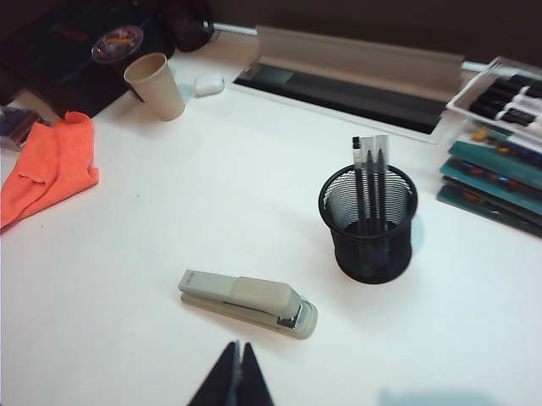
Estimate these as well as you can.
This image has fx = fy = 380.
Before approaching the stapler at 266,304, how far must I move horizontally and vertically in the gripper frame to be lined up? 0.4 cm left, 19.6 cm down
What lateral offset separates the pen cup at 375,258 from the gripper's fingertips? 10.3 cm right
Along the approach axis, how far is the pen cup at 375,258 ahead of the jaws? 23.6 cm
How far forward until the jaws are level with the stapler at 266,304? 20.2 cm
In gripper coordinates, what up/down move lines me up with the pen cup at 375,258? 16.6 cm down
